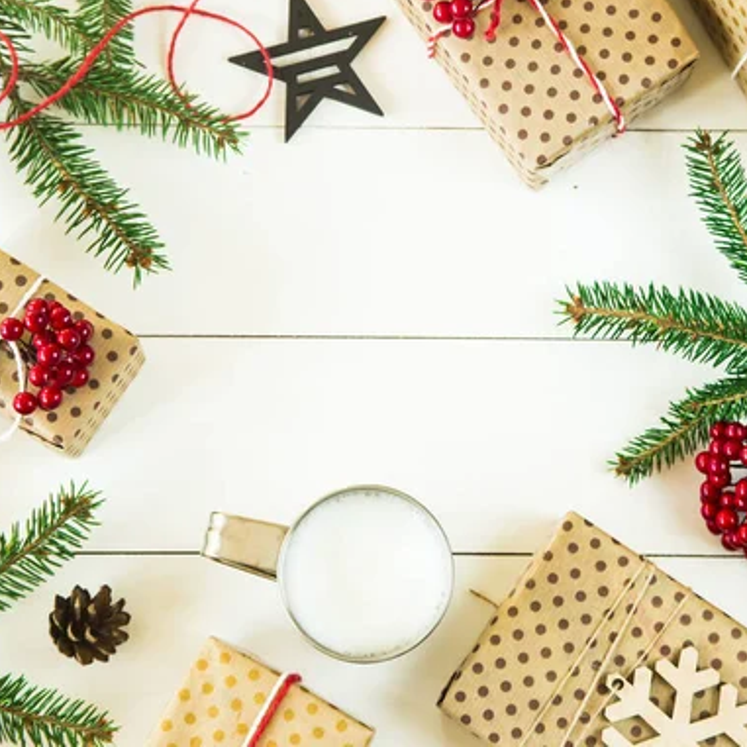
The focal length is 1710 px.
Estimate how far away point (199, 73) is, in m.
0.870
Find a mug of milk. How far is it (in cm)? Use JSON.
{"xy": [349, 569], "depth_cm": 77.1}
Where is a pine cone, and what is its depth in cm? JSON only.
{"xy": [89, 624], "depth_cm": 81.4}
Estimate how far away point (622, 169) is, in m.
0.868
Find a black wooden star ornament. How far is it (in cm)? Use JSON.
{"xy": [316, 63], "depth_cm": 86.7}
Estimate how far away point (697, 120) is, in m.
0.870
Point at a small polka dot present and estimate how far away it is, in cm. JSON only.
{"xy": [20, 344], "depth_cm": 78.8}
